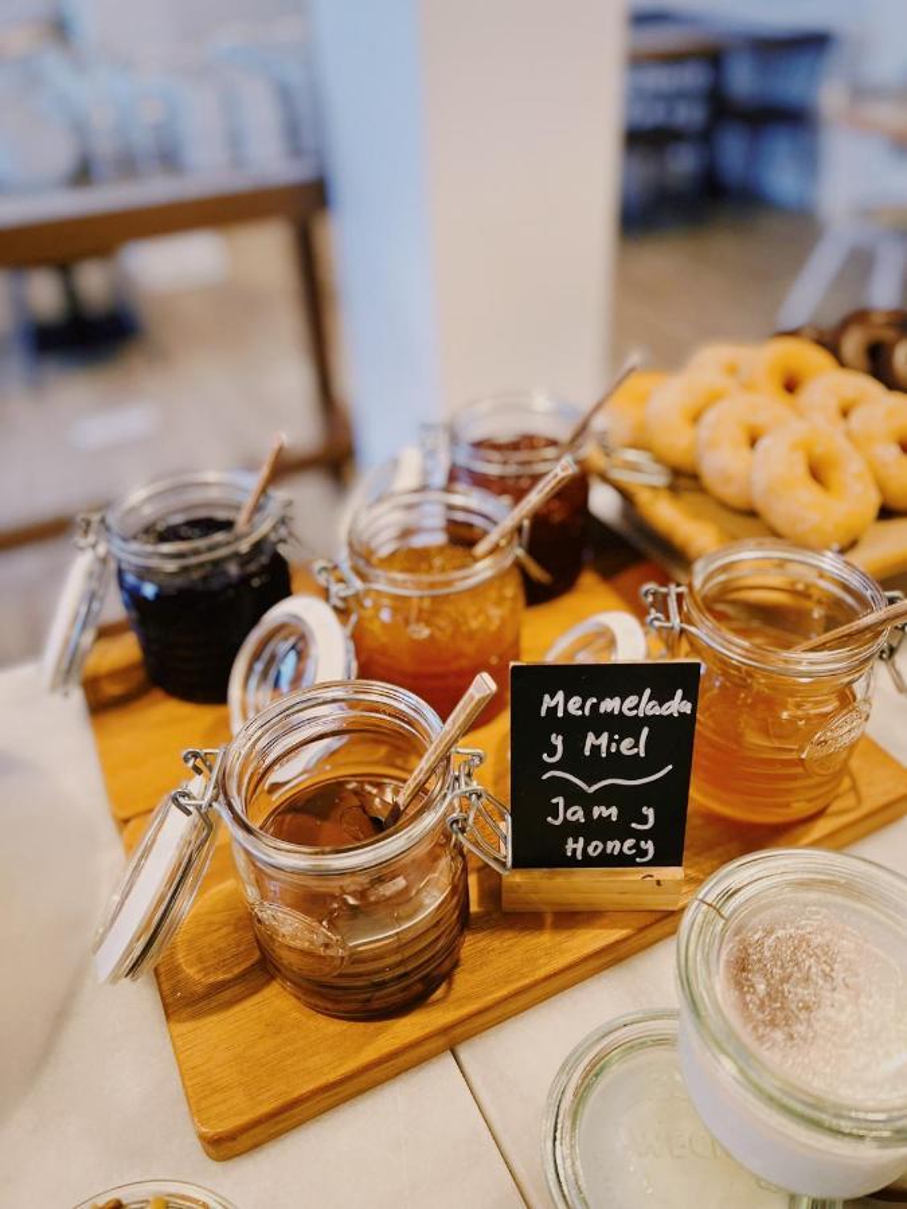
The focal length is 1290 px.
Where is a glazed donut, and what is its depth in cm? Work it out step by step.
Location: (813, 485)
Edges: (765, 435), (860, 533)
Apparent size = √((860 - 765)² + (533 - 435)²) = 136 px
Real size ≈ 6.8 cm
Distance = focal length · real size / apparent size = 1290 · 6.8 / 136 = 64.5 cm
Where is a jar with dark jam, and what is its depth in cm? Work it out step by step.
Location: (196, 575)
Edges: (188, 699), (202, 476)
Apparent size = √((202 - 188)² + (699 - 476)²) = 223 px
Real size ≈ 10.6 cm
Distance = focal length · real size / apparent size = 1290 · 10.6 / 223 = 61.3 cm
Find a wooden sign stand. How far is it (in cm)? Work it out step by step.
Location: (591, 889)
Edges: (501, 891), (683, 888)
Apparent size = √((683 - 501)² + (891 - 888)²) = 182 px
Real size ≈ 7.2 cm
Distance = focal length · real size / apparent size = 1290 · 7.2 / 182 = 51.0 cm
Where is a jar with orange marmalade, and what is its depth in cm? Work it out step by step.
Location: (432, 594)
Edges: (402, 492), (485, 718)
Apparent size = √((485 - 402)² + (718 - 492)²) = 241 px
Real size ≈ 10.8 cm
Distance = focal length · real size / apparent size = 1290 · 10.8 / 241 = 57.8 cm
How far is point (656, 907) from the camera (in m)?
0.519
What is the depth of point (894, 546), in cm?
64.7
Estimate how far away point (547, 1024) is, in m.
0.502
